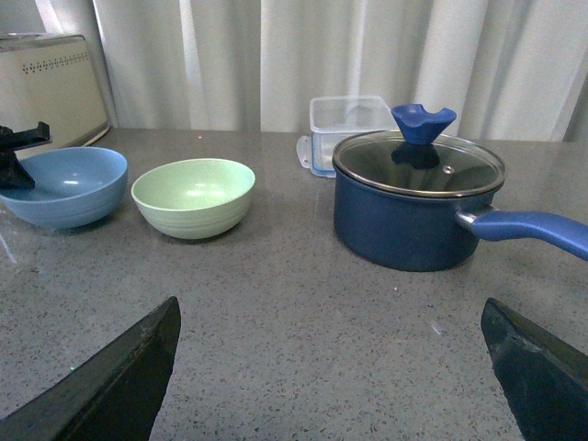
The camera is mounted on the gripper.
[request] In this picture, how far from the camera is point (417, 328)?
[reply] 0.299 m.
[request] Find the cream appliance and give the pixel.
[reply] (50, 92)
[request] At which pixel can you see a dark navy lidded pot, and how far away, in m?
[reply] (419, 207), 0.318 m
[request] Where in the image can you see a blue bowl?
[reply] (63, 186)
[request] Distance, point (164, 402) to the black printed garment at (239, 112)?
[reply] I can't see the black printed garment here.
